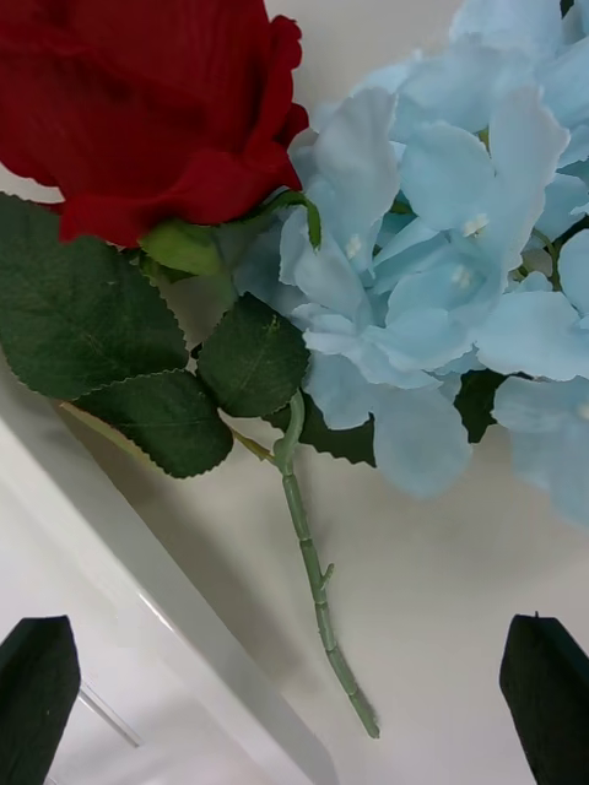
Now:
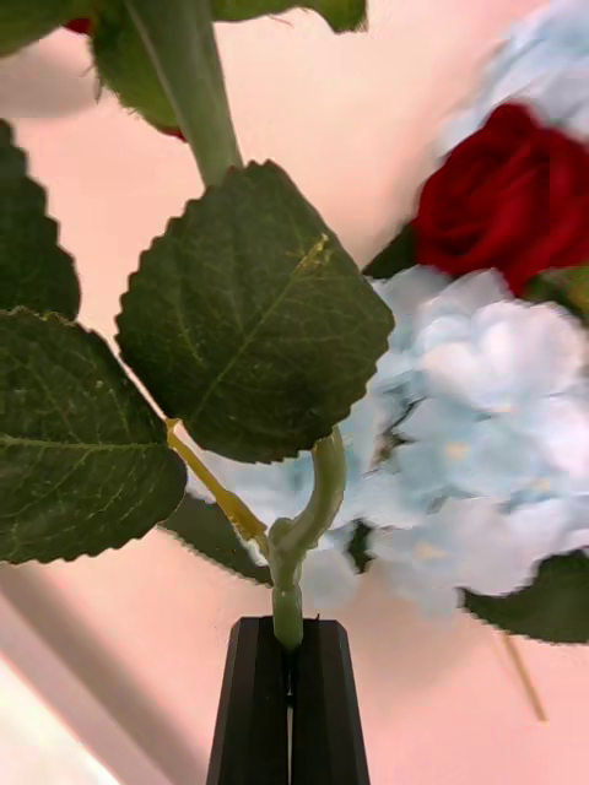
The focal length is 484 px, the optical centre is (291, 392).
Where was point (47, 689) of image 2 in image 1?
[102, 514]
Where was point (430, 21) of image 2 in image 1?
out of view
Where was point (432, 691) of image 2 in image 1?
[557, 600]
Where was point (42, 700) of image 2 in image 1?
[96, 525]
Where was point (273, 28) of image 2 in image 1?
out of view
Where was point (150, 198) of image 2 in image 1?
out of view
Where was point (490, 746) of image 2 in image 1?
out of view
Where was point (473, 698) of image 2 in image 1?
out of view
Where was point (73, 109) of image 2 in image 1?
out of view
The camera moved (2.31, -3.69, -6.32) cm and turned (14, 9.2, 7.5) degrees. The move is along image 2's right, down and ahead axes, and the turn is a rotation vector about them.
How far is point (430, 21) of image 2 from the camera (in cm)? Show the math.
In image 1: out of view, so can't triangulate
Estimated depth ≈ 25.5 cm
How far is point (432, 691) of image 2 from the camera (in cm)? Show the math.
In image 1: (557, 600)
Lens distortion: small
Without the rotation = (557, 600) rotated by (-14, -9.2, -7.5) degrees = (524, 698)
Parallax in x = 524 - 432 = 92 px
Pixels from centre = 524 - 291 = 233 px
Depth = (focal length * move right - pixels from centre * move ahead) / parallax = (484 * 2.31 - 233 * (-6.32)) / 92 = (1118.04 - (-1472.56)) / 92 = 2590.6 / 92 = 28.2 cm
